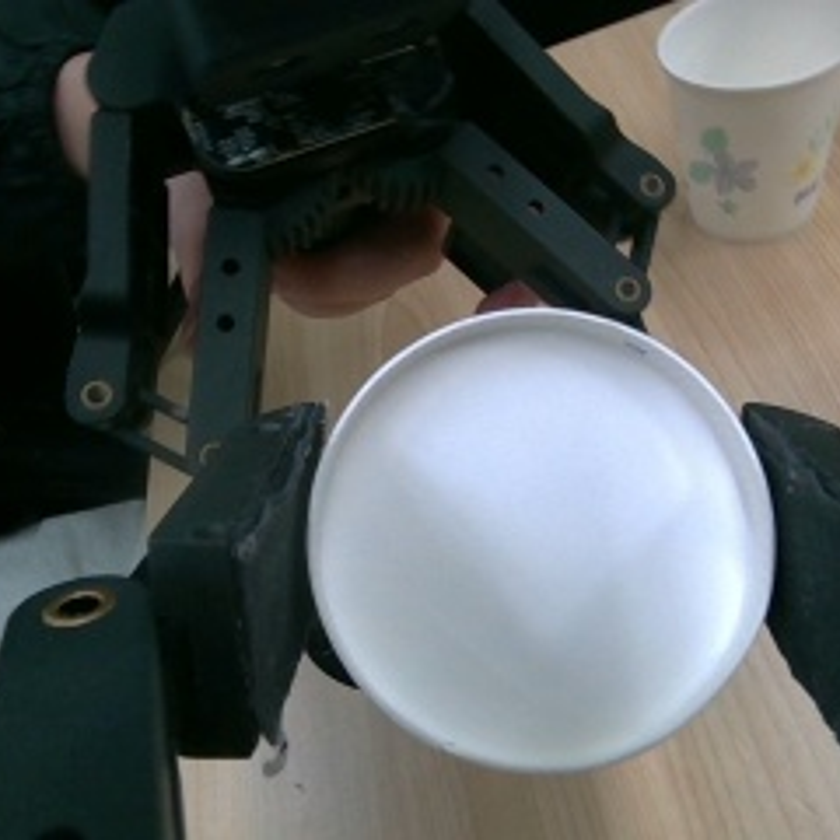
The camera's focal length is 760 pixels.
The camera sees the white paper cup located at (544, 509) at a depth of 9 centimeters.
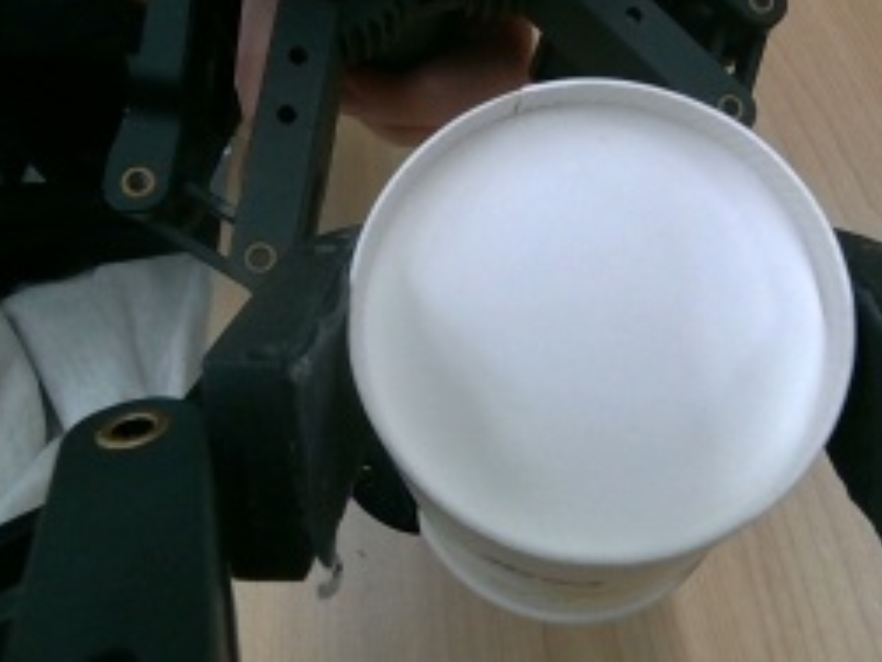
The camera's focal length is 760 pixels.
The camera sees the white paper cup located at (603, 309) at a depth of 8 centimeters.
